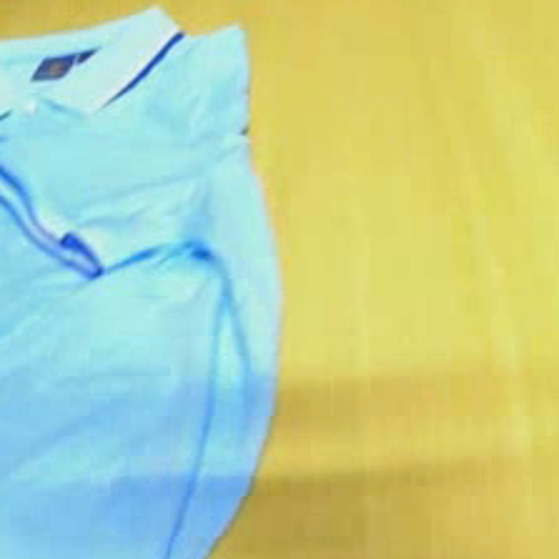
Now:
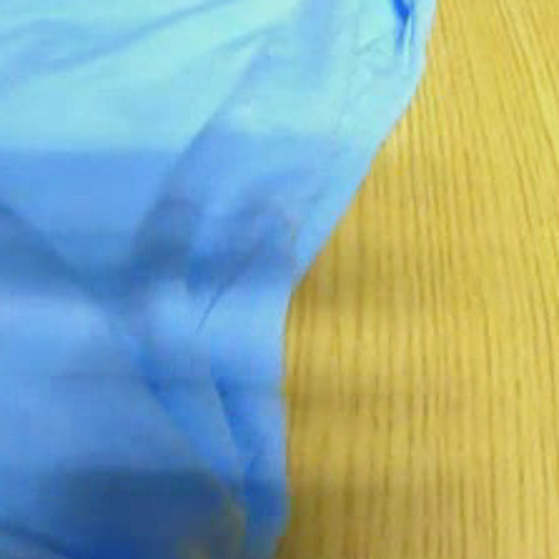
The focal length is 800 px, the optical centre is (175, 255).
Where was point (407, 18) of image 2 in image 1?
[249, 417]
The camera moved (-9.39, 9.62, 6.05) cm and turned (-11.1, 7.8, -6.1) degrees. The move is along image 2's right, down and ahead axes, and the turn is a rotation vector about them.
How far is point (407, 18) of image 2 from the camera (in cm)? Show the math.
In image 1: (249, 417)
Lens distortion: too large to triangulate
Depth by eye: about 24.8 cm
